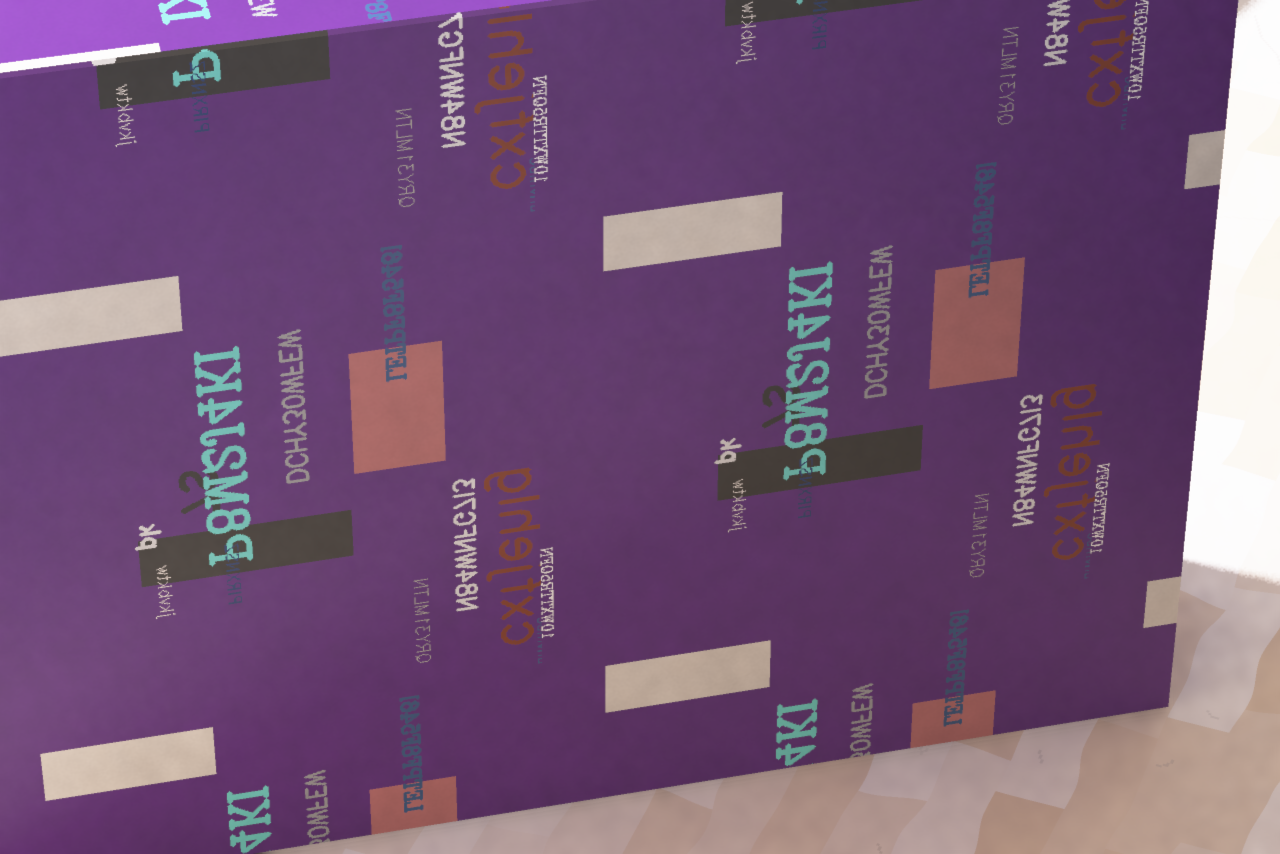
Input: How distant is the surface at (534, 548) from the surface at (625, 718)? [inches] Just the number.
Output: 2.2
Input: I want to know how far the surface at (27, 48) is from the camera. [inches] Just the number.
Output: 35.8
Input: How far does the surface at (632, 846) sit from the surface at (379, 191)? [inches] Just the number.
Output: 7.2
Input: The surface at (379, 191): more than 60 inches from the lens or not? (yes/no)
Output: no
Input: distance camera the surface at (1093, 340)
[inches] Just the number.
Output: 39.6
